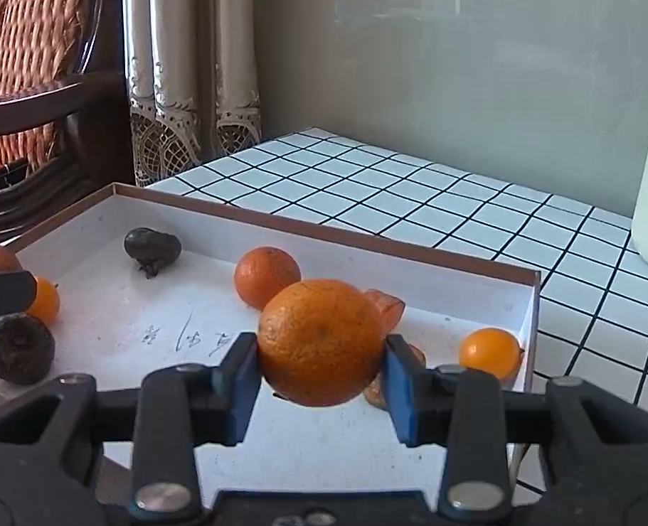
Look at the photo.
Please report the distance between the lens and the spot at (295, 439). The camera is 257 mm from the spot at (295, 439).
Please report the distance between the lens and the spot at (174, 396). The camera is 86 mm from the spot at (174, 396).
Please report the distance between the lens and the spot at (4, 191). The camera is 739 mm from the spot at (4, 191).
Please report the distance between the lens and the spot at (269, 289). The camera is 332 mm from the spot at (269, 289).
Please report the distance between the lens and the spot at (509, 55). The camera is 517 mm from the spot at (509, 55).
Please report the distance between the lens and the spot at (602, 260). The camera is 407 mm from the spot at (602, 260).
